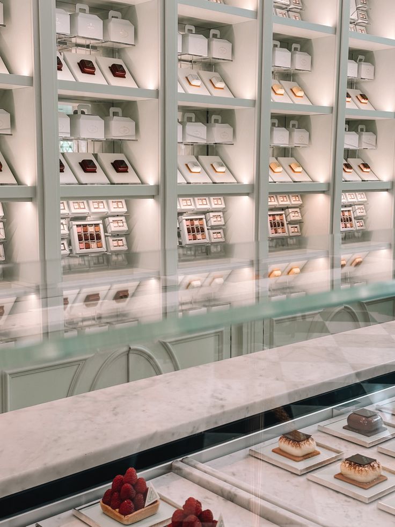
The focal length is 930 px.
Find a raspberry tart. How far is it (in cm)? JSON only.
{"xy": [127, 499], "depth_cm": 152.9}
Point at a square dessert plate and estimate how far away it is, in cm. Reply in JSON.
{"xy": [293, 464], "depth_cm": 154.5}
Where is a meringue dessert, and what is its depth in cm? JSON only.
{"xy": [360, 468], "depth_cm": 161.2}
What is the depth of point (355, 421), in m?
1.723
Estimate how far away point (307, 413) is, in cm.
169.8
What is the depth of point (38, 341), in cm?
108.8
